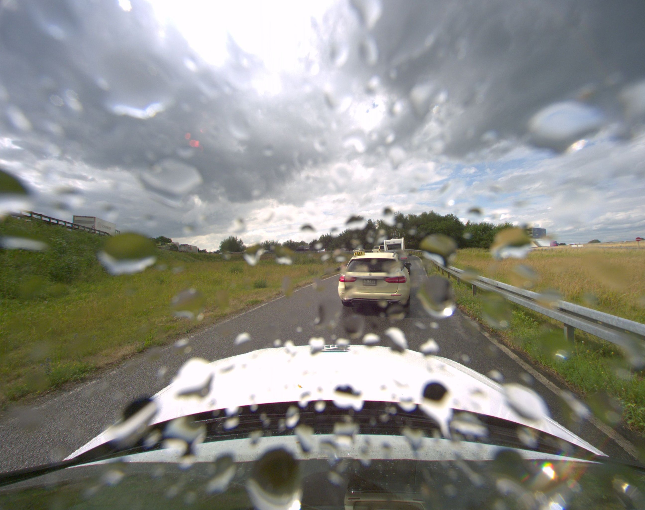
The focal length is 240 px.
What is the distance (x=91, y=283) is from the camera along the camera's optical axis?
38.1 feet

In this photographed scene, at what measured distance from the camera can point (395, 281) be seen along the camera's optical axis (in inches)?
218

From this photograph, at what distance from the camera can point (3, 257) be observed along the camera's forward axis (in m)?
11.1

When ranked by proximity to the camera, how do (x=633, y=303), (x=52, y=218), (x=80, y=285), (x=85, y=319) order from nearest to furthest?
(x=633, y=303)
(x=85, y=319)
(x=80, y=285)
(x=52, y=218)

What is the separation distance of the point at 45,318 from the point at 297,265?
1903cm

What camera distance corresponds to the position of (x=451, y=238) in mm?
59467

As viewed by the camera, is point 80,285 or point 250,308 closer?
point 250,308

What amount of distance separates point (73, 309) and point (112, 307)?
3.80ft

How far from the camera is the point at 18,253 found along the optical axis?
1087 cm

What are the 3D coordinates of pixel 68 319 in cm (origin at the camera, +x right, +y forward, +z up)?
(-680, 636, -171)

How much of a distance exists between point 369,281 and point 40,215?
3535cm

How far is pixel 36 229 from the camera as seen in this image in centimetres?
1880

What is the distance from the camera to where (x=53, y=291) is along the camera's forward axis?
8601mm

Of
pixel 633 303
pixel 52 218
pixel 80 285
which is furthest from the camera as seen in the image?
pixel 52 218

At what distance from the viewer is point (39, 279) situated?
10.0m

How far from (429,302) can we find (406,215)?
73830 mm

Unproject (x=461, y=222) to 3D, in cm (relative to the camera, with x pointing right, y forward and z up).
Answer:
(3726, 6669, 857)

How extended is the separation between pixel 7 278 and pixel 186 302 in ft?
18.1

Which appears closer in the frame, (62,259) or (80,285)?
(80,285)

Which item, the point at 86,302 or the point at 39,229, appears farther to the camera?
the point at 39,229

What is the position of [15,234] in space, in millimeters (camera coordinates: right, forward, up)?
(-16109, 12487, 972)

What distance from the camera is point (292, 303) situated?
7297 mm

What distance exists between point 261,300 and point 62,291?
793cm
